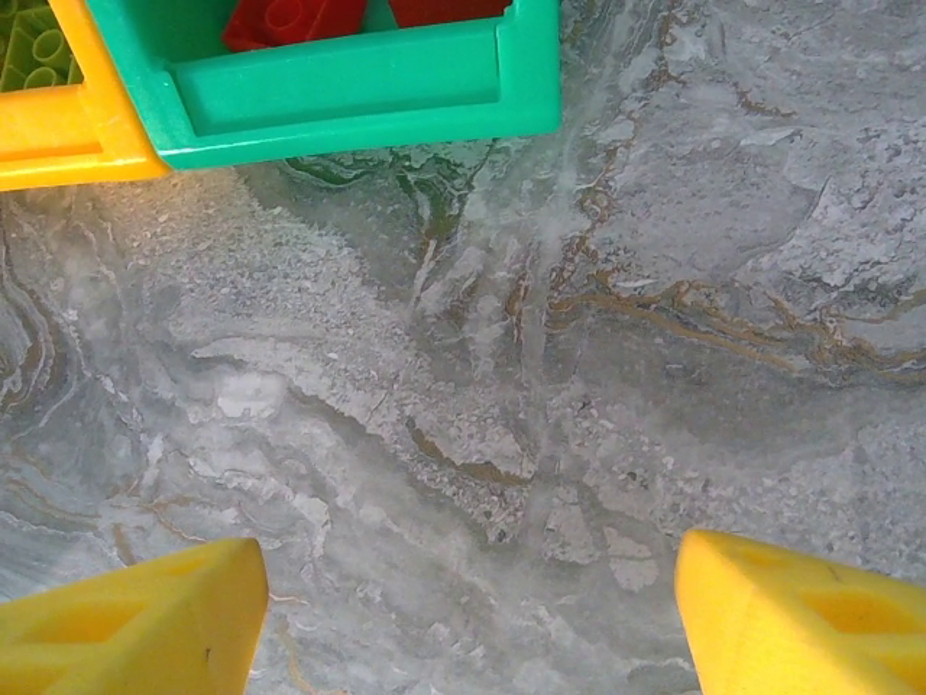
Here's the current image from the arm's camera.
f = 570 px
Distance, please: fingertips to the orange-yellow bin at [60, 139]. About 18.1 cm
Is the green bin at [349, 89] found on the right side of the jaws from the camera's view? No
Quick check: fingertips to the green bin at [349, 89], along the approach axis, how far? About 9.9 cm
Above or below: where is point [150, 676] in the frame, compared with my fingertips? Below
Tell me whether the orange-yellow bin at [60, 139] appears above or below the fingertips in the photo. Above
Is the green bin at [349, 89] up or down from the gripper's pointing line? Up
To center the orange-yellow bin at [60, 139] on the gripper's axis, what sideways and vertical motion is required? 12.7 cm to the left, 5.6 cm up
